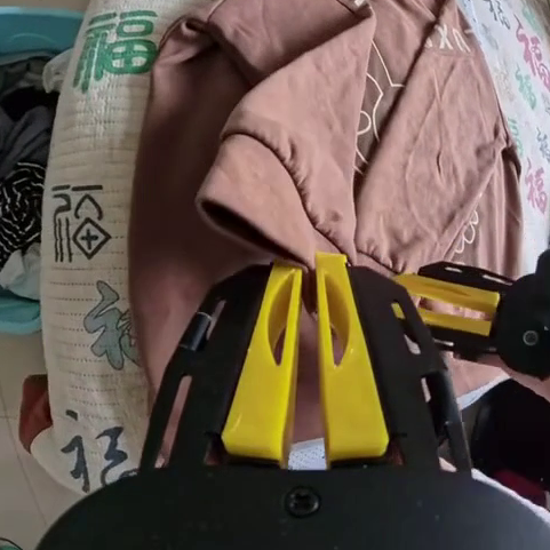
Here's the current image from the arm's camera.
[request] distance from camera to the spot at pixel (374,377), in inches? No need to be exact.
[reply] 3 in
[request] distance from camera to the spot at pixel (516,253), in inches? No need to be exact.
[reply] 18 in
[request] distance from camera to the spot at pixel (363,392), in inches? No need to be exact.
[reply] 3 in
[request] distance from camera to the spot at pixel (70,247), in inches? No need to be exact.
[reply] 10 in
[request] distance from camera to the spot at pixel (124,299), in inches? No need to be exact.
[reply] 10 in
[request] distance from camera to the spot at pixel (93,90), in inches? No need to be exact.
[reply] 10 in
